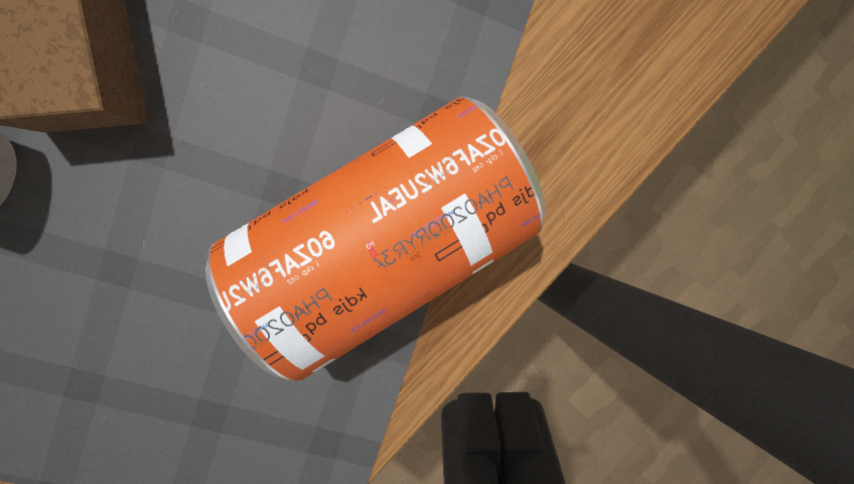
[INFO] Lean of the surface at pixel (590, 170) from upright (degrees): 90
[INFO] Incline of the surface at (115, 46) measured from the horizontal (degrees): 90
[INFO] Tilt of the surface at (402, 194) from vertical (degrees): 67
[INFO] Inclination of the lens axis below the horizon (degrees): 80
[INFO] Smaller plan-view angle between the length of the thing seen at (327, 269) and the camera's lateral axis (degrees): 31
